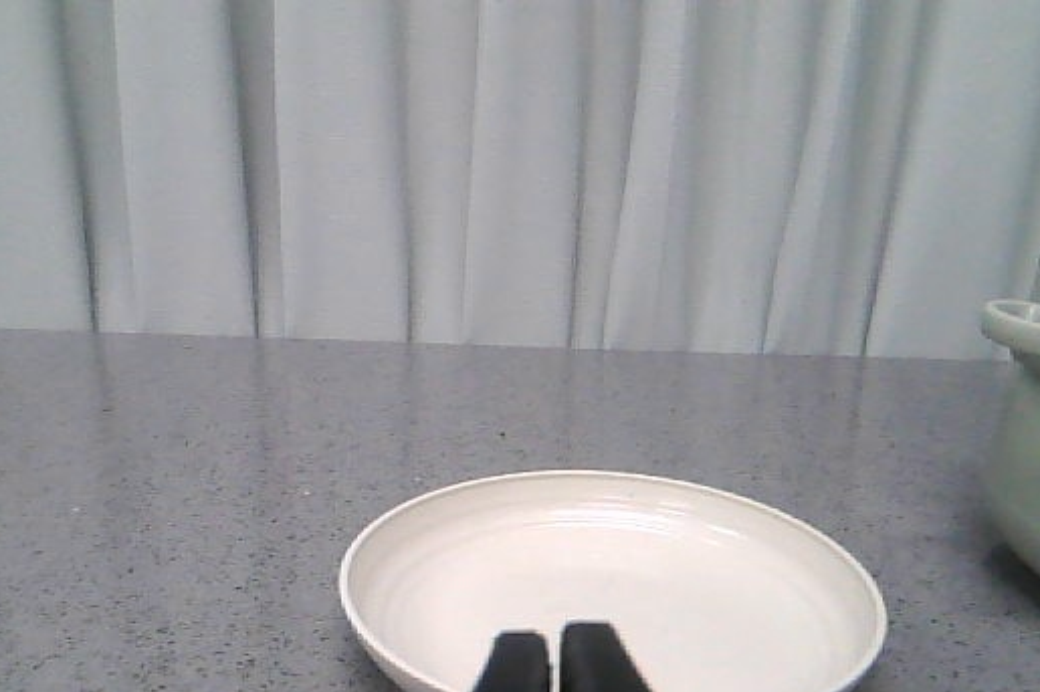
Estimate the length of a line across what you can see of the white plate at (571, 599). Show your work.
Actual size ≈ 19.0 cm
Edges: (339, 565), (883, 646)
Apparent size = √((883 - 339)² + (646 - 565)²) = 550 px
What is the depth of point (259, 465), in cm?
53.6
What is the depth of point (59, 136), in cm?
73.2
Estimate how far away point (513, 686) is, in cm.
9.9
